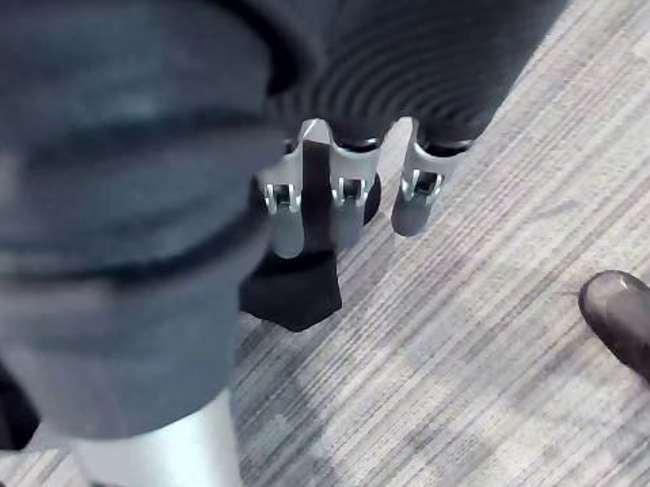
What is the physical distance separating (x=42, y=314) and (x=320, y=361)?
485 millimetres

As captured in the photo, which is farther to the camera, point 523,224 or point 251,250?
point 523,224

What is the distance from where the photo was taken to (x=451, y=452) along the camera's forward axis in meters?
0.434

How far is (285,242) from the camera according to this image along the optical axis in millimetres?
180

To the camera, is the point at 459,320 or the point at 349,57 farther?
the point at 459,320

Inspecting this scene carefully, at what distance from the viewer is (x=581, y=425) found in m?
0.406

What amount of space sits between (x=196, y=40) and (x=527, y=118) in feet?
1.789

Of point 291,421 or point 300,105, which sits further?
point 291,421

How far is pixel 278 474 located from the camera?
0.486 m

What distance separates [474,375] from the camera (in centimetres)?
44.8

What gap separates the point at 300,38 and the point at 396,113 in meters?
0.037

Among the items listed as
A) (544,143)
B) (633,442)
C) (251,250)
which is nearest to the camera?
(251,250)

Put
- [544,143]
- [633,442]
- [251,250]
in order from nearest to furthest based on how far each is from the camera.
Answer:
[251,250], [633,442], [544,143]

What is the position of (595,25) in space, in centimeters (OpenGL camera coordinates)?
(32.2, 25.9, -51.1)

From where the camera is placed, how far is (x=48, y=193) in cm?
3.9

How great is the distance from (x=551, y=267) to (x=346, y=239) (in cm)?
35.3

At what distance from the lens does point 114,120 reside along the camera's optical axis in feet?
0.130

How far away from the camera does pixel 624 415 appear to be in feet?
1.308

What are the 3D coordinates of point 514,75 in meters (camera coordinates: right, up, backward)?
(0.035, 0.031, -0.079)

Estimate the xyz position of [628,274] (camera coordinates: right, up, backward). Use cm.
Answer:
(32.2, -3.4, -42.8)

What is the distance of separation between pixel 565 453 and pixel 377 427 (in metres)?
0.198

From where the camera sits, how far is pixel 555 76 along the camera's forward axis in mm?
509

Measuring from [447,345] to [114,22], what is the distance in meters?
0.476
